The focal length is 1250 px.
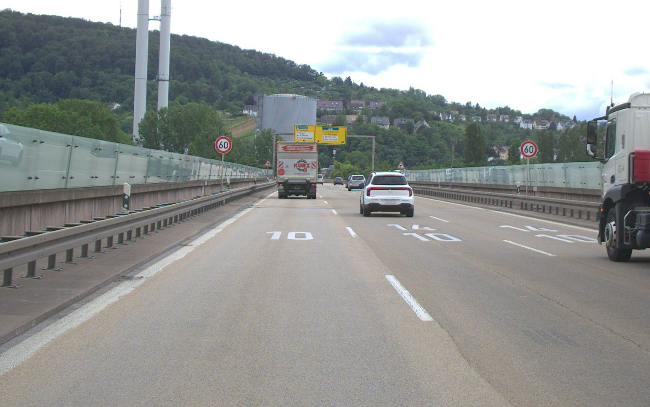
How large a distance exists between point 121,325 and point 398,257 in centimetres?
1201

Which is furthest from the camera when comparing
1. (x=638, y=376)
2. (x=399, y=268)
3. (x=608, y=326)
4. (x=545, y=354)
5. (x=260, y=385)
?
(x=399, y=268)

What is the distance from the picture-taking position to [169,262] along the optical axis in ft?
71.2

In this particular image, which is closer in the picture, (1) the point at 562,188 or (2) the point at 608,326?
(2) the point at 608,326

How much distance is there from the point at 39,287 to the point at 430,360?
6653mm

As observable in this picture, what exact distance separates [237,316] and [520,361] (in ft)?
13.2

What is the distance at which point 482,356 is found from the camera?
35.2ft

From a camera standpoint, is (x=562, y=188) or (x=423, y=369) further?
(x=562, y=188)

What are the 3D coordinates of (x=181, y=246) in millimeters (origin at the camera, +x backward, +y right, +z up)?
(-25434, -2922, -862)

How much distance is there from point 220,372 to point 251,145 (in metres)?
45.6

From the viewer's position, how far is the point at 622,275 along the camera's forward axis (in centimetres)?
1997

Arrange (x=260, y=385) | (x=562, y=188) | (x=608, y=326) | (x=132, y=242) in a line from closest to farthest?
(x=260, y=385) → (x=608, y=326) → (x=132, y=242) → (x=562, y=188)

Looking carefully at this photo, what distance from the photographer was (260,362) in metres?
10.3

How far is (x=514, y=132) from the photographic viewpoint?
5459 centimetres

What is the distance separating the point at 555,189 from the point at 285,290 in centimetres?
3958

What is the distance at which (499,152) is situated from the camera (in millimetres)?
54639

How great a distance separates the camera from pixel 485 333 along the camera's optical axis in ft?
40.3

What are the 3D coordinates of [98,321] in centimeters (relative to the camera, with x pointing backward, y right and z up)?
(-1290, -234, -121)

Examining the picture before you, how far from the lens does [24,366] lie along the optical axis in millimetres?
9818

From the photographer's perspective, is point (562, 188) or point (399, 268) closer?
point (399, 268)

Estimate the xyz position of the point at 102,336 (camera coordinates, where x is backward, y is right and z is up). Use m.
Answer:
(-11.71, -2.09, -1.24)

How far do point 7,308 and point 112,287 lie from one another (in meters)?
3.57

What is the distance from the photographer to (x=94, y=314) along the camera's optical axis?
13.6 meters
